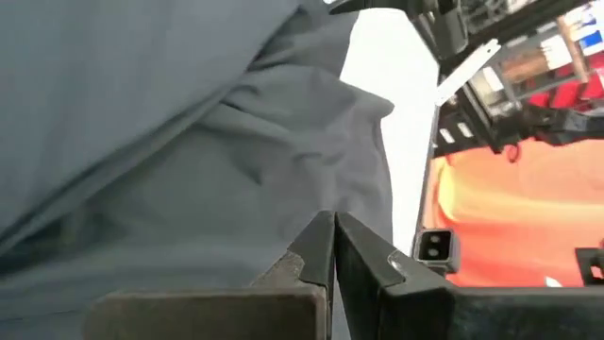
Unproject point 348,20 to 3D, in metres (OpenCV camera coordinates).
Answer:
(0.045, -0.156, 0.312)

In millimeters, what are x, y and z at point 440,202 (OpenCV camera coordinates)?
(1106, 244, 2488)

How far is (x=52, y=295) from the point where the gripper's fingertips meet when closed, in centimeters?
14.7

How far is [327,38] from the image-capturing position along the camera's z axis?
0.964 feet

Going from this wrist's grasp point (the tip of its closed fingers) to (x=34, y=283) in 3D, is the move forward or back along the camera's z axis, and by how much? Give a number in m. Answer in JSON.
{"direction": "forward", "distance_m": 0.036}

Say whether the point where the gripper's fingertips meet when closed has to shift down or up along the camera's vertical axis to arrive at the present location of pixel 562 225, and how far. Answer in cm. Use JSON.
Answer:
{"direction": "down", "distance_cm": 31.8}

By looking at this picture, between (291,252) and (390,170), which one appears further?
(390,170)

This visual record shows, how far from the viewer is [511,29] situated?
0.544 meters

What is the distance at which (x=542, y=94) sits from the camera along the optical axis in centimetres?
352.8

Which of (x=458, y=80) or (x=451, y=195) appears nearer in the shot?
(x=458, y=80)

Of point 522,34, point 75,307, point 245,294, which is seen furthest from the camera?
point 522,34

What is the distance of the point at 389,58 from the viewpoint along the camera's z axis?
1.573ft

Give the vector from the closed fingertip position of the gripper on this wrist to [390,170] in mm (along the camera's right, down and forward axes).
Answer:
(101, -22, 288)

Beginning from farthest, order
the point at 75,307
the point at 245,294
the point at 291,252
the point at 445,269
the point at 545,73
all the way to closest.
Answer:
the point at 545,73 > the point at 445,269 > the point at 75,307 > the point at 291,252 > the point at 245,294

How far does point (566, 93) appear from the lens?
3.401m

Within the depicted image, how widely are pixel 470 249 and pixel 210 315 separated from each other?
2.607m

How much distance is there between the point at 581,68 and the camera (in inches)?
125.48

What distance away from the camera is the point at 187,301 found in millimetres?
35

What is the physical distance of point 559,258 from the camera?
75.18 inches

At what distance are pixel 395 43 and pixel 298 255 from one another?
20.43 inches

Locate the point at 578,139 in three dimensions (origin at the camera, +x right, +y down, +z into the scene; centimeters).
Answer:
(59.2, -7.2, 65.5)

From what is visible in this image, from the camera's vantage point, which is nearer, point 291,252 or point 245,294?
point 245,294

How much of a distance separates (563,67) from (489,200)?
2.193 metres

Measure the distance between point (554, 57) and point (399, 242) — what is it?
13.276 ft

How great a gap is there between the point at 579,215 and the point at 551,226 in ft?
0.521

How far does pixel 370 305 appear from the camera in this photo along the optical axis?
0.214ft

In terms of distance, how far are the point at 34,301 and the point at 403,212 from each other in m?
0.362
